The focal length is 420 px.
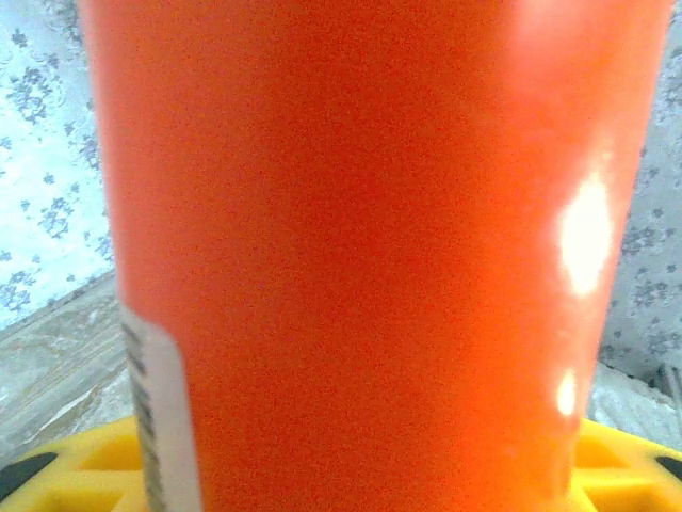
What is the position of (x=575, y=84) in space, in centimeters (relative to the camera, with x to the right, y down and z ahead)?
(2.3, -1.7, 4.2)

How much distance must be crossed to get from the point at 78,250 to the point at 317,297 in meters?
0.540

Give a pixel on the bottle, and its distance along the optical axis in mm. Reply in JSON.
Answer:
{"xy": [352, 245], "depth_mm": 43}

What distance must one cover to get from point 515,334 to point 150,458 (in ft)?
0.155

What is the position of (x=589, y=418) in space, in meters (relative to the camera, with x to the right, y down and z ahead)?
(0.303, 0.201, 0.514)

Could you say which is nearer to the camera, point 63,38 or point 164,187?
point 164,187

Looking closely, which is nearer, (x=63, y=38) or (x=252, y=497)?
(x=252, y=497)

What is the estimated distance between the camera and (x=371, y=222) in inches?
1.69

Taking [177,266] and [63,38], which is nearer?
[177,266]

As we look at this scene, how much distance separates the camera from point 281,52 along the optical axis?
0.131ft

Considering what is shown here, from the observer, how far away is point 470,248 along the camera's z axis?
4.4 cm

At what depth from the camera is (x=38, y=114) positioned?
1.263ft

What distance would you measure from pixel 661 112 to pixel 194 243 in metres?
0.629

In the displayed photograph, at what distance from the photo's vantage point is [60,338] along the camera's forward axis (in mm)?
441

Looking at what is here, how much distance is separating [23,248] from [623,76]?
524mm

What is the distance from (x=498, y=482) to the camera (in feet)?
0.164

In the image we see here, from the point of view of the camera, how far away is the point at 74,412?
0.383 meters

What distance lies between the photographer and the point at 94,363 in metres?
0.428
